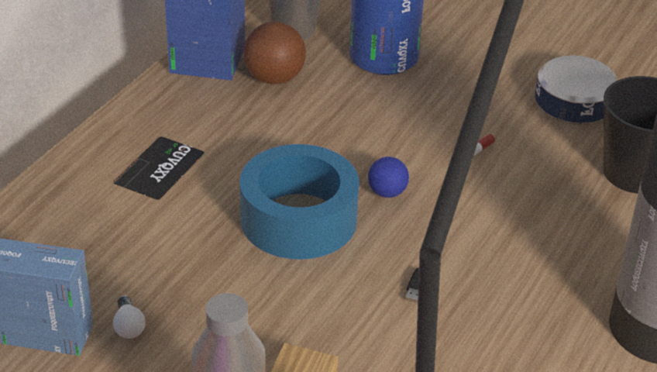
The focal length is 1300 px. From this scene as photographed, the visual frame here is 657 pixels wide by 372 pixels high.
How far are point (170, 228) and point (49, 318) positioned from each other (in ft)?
0.606

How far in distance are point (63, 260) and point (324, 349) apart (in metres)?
0.232

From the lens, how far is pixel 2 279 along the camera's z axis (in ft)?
3.431

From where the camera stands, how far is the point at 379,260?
119.1 centimetres

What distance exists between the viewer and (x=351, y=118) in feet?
4.452

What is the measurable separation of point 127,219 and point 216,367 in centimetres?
33.3

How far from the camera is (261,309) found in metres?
1.137

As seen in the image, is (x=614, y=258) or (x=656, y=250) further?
(x=614, y=258)

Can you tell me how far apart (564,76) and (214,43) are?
37.2cm

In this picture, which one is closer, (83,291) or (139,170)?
(83,291)

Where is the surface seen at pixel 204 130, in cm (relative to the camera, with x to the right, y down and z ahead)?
(-12.8, -5.7, 133.4)

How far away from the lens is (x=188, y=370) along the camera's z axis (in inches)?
42.55

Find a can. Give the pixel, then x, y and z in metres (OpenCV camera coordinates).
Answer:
(573, 89), at (0.255, -0.100, 1.347)

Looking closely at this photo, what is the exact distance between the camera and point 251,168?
3.976ft

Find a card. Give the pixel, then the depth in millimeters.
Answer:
[159,167], 1284 millimeters

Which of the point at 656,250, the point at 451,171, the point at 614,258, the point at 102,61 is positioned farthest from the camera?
the point at 102,61

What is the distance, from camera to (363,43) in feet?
4.581

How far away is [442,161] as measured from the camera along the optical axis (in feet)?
4.281

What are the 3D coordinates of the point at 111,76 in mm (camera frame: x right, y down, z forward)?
(-254, -128, 1512)
